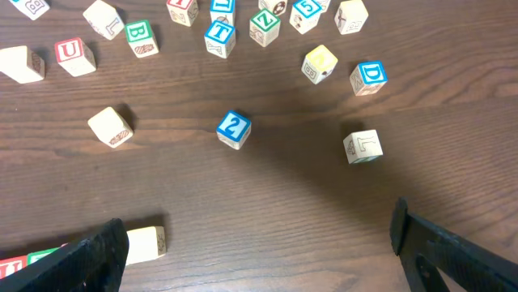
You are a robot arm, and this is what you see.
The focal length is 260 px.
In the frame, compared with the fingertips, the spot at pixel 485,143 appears higher.
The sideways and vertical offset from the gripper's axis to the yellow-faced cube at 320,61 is 8 cm to the right and 3 cm up.
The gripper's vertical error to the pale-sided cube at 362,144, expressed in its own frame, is 5 cm down.
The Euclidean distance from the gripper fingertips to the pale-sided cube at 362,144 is 23 cm.
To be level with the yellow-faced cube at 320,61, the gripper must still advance 27 cm.
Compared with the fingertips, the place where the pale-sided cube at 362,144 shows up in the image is higher.
